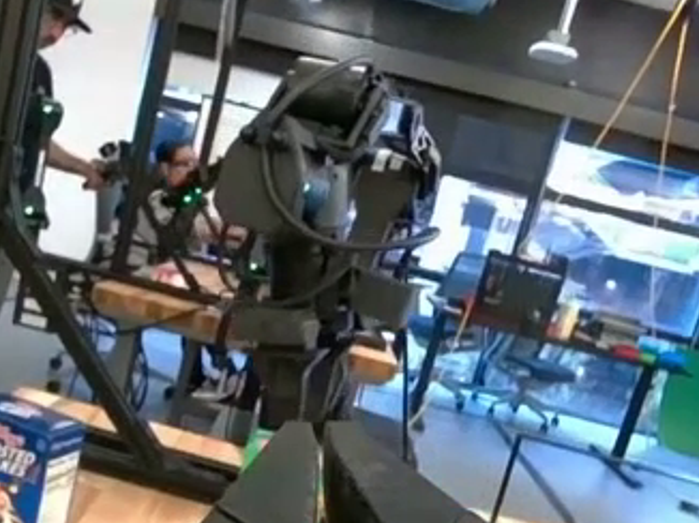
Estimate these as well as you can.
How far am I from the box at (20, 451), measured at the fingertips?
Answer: About 41.8cm.
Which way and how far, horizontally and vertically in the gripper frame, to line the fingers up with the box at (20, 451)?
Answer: Left by 18.2cm; down by 18.7cm.
